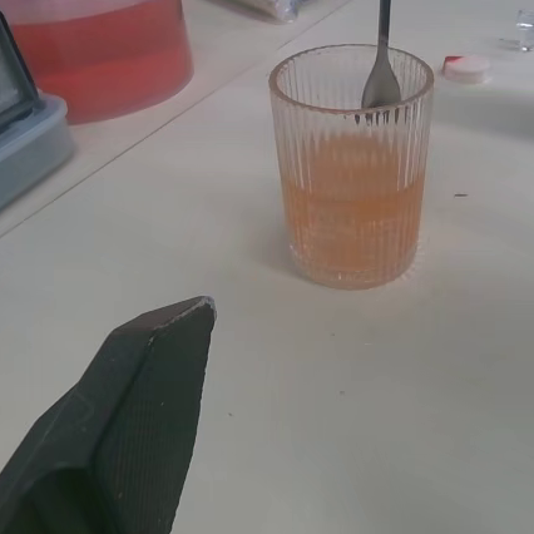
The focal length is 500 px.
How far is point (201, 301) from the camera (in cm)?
9.5
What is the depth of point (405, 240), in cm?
22.6
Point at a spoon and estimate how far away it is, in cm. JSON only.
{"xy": [380, 92], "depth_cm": 23.0}
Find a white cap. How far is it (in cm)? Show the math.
Location: (466, 69)
Edges: (443, 68), (489, 68)
Apparent span = 489 - 443 = 46 px
Physical span ≈ 3.7 cm
Depth = focal length × physical span / apparent span = 500 × 3.7 / 46 = 40.2 cm
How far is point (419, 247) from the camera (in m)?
0.26
